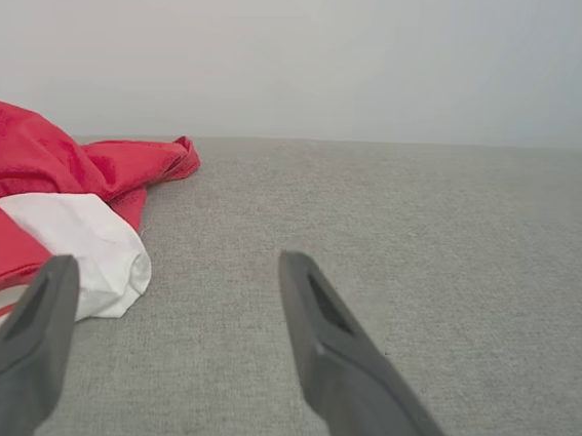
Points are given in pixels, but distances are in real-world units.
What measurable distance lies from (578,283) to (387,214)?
106 millimetres

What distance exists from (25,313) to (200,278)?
0.197 m

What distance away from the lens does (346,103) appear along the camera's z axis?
0.662 m

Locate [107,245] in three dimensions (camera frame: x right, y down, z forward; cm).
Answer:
(-9.6, 1.5, 25.2)

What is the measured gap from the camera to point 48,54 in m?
0.533

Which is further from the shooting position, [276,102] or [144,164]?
[276,102]

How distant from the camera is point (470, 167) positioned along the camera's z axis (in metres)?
0.410

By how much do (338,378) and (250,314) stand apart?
0.605 ft

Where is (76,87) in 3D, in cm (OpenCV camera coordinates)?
(-25.7, -15.8, 56.4)

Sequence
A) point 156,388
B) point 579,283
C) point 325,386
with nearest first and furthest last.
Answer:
point 325,386 → point 156,388 → point 579,283

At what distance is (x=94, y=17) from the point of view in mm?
523

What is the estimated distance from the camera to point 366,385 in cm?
7.7

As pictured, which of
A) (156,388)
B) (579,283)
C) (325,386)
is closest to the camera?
(325,386)

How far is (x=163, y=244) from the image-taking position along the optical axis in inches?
11.57

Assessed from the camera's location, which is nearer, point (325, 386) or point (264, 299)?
point (325, 386)

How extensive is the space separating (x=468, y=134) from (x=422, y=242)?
45.6cm

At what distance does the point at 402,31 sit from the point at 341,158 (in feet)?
0.971

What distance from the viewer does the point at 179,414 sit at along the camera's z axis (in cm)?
21.1

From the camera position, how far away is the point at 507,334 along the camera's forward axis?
0.271m

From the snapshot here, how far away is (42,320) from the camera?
7.8 cm

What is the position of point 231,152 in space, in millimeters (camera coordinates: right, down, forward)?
(-48, -53, 401)

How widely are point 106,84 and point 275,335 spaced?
443mm

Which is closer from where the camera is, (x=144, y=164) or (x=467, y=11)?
(x=144, y=164)
